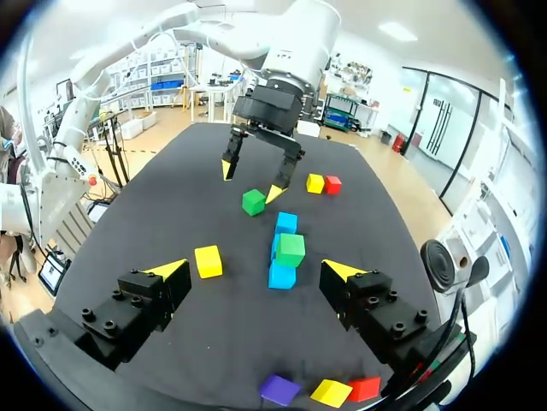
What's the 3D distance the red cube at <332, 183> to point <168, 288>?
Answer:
37.6 cm.
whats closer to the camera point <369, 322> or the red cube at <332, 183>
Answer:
Point <369, 322>.
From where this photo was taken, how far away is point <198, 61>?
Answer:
308.1 cm.
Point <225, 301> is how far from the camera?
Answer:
19.7 cm.
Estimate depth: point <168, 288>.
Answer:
7.3 cm.
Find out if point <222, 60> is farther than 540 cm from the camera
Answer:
No.
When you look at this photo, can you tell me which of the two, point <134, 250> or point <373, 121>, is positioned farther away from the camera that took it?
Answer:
Point <373, 121>.
